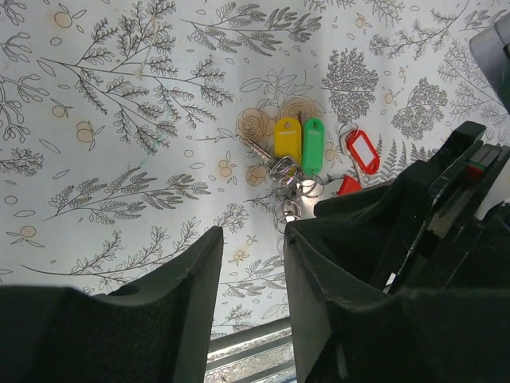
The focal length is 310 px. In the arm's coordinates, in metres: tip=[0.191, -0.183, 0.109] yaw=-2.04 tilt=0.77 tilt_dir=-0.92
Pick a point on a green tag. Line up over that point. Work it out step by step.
Green tag: at (314, 128)
Going straight down, the gripper lands at: (199, 195)
Offset right in the picture: about 0.098 m
Offset up in the picture: about 0.052 m
Picture right, in the arm's axes = (cos(yaw), sin(yaw)) = (cos(-2.04), sin(-2.04)) = (-0.452, -0.892)
Picture up, in the arm's axes = (-sin(yaw), cos(yaw)) = (0.892, -0.452)
Move = offset right * picture right + offset up * picture up = 0.098 * (-0.452, -0.892) + 0.052 * (0.892, -0.452) = (0.002, -0.111) m
Goal = tip + move = (0.191, -0.183) + (0.002, -0.111) = (0.193, -0.294) m
Length of the move = sqrt(0.002^2 + (-0.111)^2) = 0.111 m
Lined up before the move (within 0.02 m)? 0.111 >= 0.02, so no
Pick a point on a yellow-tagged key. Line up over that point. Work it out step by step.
Yellow-tagged key: at (288, 129)
Going straight down, the gripper lands at: (199, 195)
Offset right in the picture: about 0.069 m
Offset up in the picture: about 0.050 m
Picture right, in the arm's axes = (cos(yaw), sin(yaw)) = (cos(-2.04), sin(-2.04)) = (-0.452, -0.892)
Picture up, in the arm's axes = (-sin(yaw), cos(yaw)) = (0.892, -0.452)
Move = offset right * picture right + offset up * picture up = 0.069 * (-0.452, -0.892) + 0.050 * (0.892, -0.452) = (0.013, -0.084) m
Goal = tip + move = (0.191, -0.183) + (0.013, -0.084) = (0.204, -0.267) m
Length of the move = sqrt(0.013^2 + (-0.084)^2) = 0.085 m
Lined up before the move (within 0.02 m)? 0.085 >= 0.02, so no
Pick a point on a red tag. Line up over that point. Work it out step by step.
Red tag: at (360, 147)
Going straight down, the gripper lands at: (199, 195)
Offset right in the picture: about 0.149 m
Offset up in the picture: about 0.035 m
Picture right, in the arm's axes = (cos(yaw), sin(yaw)) = (cos(-2.04), sin(-2.04)) = (-0.452, -0.892)
Picture up, in the arm's axes = (-sin(yaw), cos(yaw)) = (0.892, -0.452)
Move = offset right * picture right + offset up * picture up = 0.149 * (-0.452, -0.892) + 0.035 * (0.892, -0.452) = (-0.036, -0.149) m
Goal = tip + move = (0.191, -0.183) + (-0.036, -0.149) = (0.155, -0.332) m
Length of the move = sqrt((-0.036)^2 + (-0.149)^2) = 0.153 m
Lined up before the move (within 0.02 m)? 0.153 >= 0.02, so no
